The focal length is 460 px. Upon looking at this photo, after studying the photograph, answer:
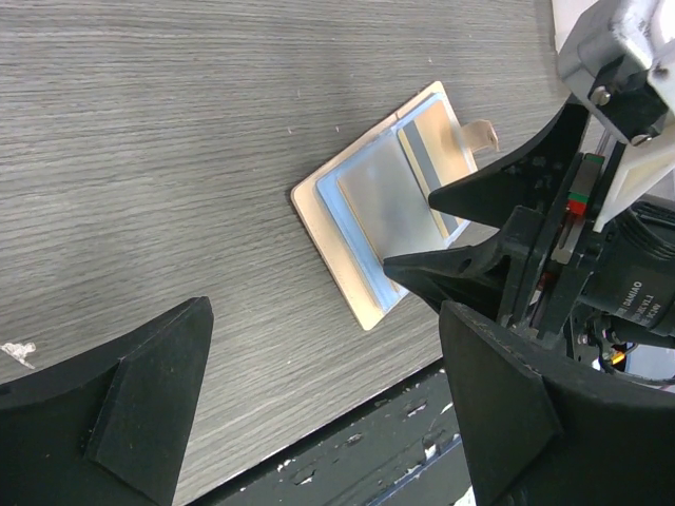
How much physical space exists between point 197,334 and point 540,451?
9.6 cm

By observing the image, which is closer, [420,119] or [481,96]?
[420,119]

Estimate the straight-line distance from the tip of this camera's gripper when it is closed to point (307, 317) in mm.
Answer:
118

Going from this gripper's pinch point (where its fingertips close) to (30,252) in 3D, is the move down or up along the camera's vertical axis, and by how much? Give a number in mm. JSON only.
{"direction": "up", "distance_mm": 19}

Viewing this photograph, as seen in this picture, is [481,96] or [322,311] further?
[481,96]

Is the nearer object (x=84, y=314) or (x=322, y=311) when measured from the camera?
(x=84, y=314)

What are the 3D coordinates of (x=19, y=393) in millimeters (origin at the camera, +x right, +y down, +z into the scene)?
(-51, 23, 72)

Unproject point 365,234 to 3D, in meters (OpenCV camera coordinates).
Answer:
(0.017, -0.011, 0.281)

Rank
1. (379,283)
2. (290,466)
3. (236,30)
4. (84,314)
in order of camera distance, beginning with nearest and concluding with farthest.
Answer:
(84,314) → (236,30) → (290,466) → (379,283)

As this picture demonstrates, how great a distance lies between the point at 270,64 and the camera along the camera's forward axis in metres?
0.248

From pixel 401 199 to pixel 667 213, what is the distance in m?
0.146

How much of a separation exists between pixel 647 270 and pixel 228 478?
0.725 ft

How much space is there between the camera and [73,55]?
0.190 meters

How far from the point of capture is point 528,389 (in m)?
0.085

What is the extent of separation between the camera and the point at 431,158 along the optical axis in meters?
0.317

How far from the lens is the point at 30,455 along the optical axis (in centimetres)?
6.0

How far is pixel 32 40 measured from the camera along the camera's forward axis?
0.594 feet

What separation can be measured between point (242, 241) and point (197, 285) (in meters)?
0.032

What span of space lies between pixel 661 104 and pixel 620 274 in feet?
0.271

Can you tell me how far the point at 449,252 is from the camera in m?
0.232

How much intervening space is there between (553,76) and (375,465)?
1.247 feet

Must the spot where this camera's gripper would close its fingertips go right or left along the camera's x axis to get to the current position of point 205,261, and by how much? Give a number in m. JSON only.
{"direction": "left", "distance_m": 0.061}

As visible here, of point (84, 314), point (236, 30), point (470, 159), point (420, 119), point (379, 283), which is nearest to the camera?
point (84, 314)

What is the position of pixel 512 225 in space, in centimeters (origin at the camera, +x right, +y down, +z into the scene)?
(6.7, -1.1, 17.5)

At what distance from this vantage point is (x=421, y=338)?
326mm

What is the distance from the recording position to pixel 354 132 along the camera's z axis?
11.22 inches

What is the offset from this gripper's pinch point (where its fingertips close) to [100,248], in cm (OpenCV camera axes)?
(-9.9, -2.1, 4.8)
